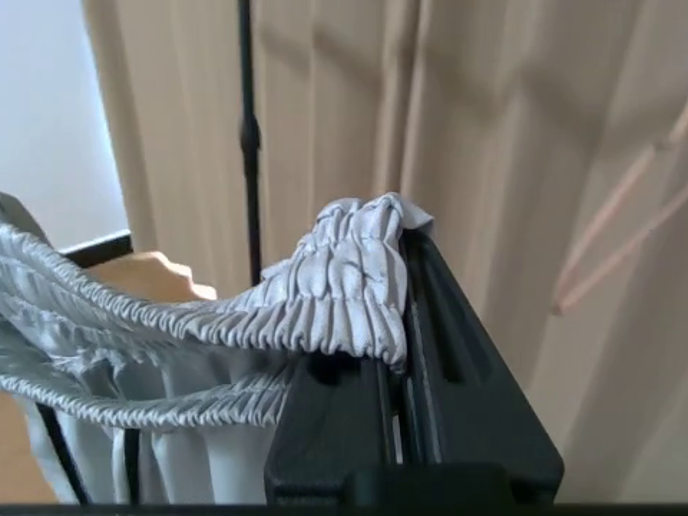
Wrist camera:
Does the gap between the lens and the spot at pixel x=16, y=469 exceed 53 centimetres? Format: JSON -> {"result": true}
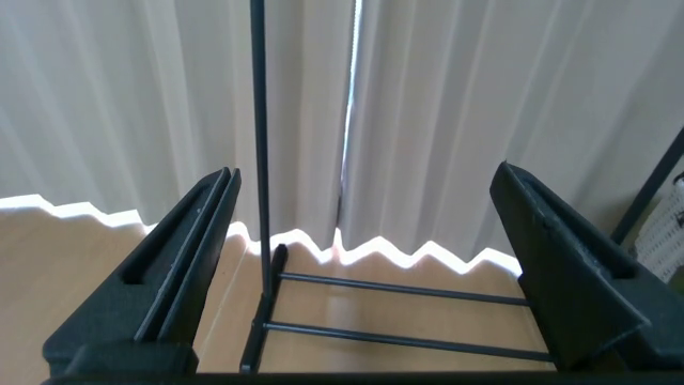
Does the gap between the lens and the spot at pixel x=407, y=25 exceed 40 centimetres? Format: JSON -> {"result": true}
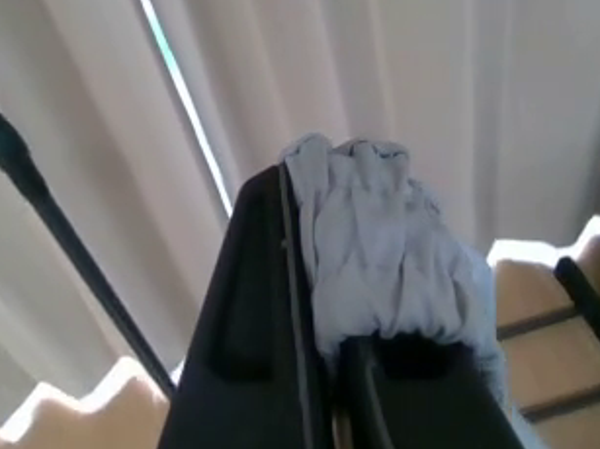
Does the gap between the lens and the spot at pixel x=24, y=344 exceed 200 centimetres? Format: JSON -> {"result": false}
